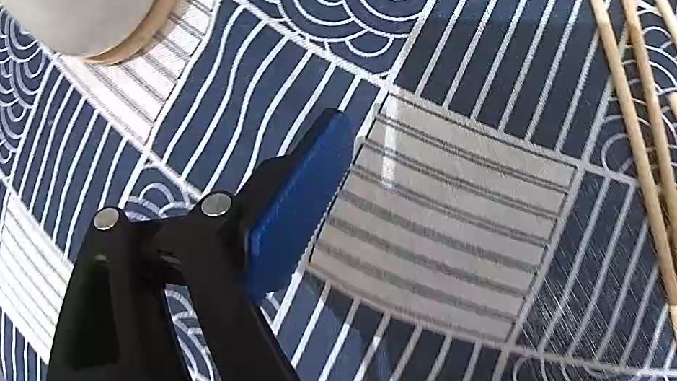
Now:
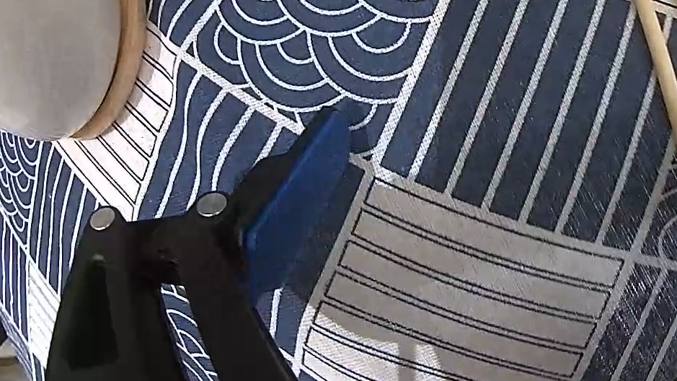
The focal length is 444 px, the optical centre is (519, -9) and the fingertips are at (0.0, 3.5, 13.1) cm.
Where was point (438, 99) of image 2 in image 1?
[440, 36]
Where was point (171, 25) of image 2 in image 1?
out of view
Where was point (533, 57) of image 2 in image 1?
[511, 12]
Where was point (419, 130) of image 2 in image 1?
[425, 58]
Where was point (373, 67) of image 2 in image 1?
[391, 10]
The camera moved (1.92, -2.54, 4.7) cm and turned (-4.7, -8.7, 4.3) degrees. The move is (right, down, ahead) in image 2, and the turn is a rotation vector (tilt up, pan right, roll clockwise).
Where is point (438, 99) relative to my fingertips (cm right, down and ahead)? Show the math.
Match in image 1: (440, 36)
Lens distortion: small
Without the rotation = (440, 36) rotated by (4.7, 8.7, -4.3) degrees = (511, 2)
Disparity in y = 2 - 99 = -97 px
Pixels from centre = 2 - (-9) = 11 px
Depth = (focal length · move down - pixels from centre · move ahead) / disparity = (444 · (-2.54) - 11 · 4.7) / (-97) = (-1127.76 - 51.7) / (-97) = -1179.46 / (-97) = 12.2 cm
Right of the camera ≈ -2.3 cm
Down from the camera ≈ 3.1 cm
Offset = (right, down, depth) - fingertips = (-2.3, 3.1, 12.2) - (0.0, 3.5, 13.1) = (-2.3, -0.4, -0.9) cm
Would the fingertips close on that exact spot? maybe
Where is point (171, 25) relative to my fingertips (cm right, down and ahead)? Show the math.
Match in image 1: out of view, so can't triangulate
Depth ≈ 12.1 cm
Right of the camera ≈ -12.3 cm
Down from the camera ≈ 1.2 cm
Offset = (right, down, depth) - fingertips = (-12.3, 1.2, 12.1) - (0.0, 3.5, 13.1) = (-12.3, -2.3, -1.0) cm
Would the fingertips close on that exact spot? no
